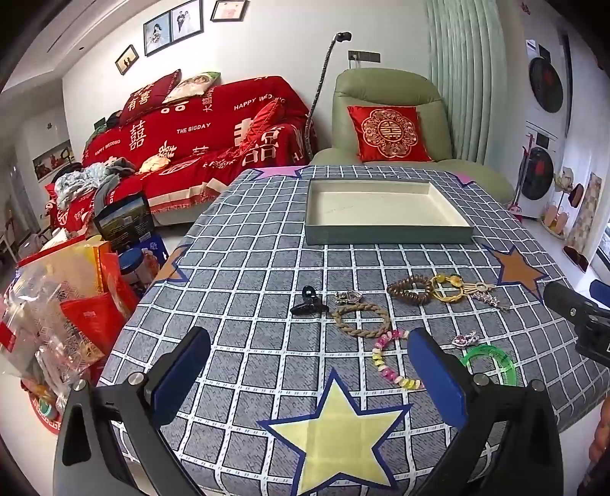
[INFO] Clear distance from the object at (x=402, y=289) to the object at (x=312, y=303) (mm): 76 millimetres
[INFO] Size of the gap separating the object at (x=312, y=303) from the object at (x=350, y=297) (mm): 17 millimetres
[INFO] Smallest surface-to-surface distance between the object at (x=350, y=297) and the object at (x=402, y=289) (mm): 33 millimetres
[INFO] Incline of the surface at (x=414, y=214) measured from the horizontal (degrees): 1 deg
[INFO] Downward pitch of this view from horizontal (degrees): 36 deg
